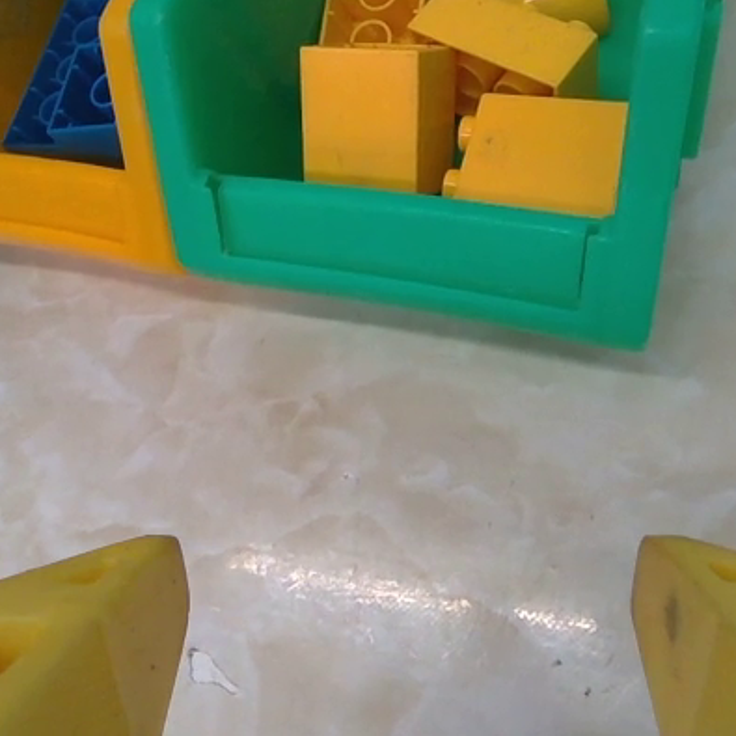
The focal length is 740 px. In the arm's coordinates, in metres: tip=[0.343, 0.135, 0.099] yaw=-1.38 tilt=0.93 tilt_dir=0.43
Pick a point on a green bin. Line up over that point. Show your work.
Green bin: at (407, 233)
Where the gripper would land: (526, 604)
Error right in the image ≈ -0.015 m
Error up in the image ≈ 0.077 m
Image right, in the arm's axes = (cos(yaw), sin(yaw)) = (cos(-1.38), sin(-1.38)) = (0.190, -0.982)
Image up, in the arm's axes = (-sin(yaw), cos(yaw)) = (0.982, 0.190)
Move = error right × image right + error up × image up = -0.015 × (0.190, -0.982) + 0.077 × (0.982, 0.190) = (0.073, 0.029) m
Goal = tip + move = (0.343, 0.135) + (0.073, 0.029) = (0.416, 0.164) m
Distance to move = √(0.073² + 0.029²) = 0.079 m
Lined up already (within 0.02 m)? 0.079 ≥ 0.02, so no
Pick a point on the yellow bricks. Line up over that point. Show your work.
Yellow bricks: at (369, 112)
Where the gripper would land: (526, 604)
Error right in the image ≈ -0.023 m
Error up in the image ≈ 0.111 m
Image right, in the arm's axes = (cos(yaw), sin(yaw)) = (cos(-1.38), sin(-1.38)) = (0.190, -0.982)
Image up, in the arm's axes = (-sin(yaw), cos(yaw)) = (0.982, 0.190)
Move = error right × image right + error up × image up = -0.023 × (0.190, -0.982) + 0.111 × (0.982, 0.190) = (0.105, 0.044) m
Goal = tip + move = (0.343, 0.135) + (0.105, 0.044) = (0.448, 0.179) m
Distance to move = √(0.105² + 0.044²) = 0.114 m
Lined up already (within 0.02 m)? 0.114 ≥ 0.02, so no
